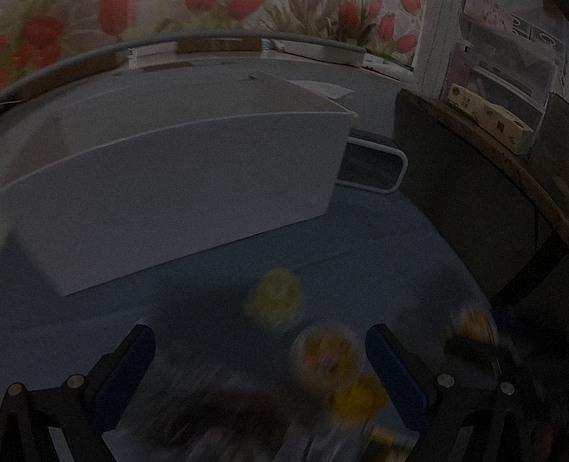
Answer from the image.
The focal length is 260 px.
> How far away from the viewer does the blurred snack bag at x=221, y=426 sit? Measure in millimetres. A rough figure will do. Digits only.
116
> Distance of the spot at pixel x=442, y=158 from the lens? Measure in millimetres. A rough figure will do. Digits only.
858
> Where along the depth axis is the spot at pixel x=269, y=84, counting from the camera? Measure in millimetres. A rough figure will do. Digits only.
298
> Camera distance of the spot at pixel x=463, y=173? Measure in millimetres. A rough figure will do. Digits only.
1007
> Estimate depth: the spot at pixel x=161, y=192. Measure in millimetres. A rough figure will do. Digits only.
159
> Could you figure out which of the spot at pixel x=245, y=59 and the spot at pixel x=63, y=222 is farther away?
spot at pixel x=245, y=59
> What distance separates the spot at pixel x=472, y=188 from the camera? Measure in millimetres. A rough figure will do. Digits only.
985
